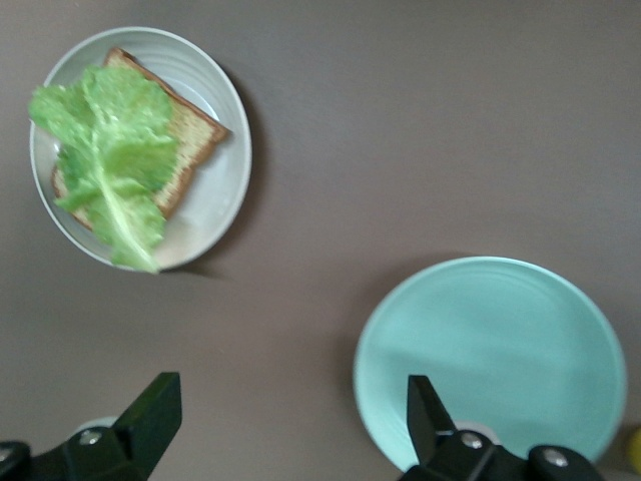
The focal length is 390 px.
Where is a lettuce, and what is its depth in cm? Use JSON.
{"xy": [110, 119], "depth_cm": 30.0}
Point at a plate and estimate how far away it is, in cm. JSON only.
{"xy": [519, 355], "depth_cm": 31.2}
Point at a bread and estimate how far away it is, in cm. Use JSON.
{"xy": [196, 130], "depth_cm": 31.5}
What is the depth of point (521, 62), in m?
0.296
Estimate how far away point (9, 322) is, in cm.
38.7
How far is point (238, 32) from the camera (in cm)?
32.5
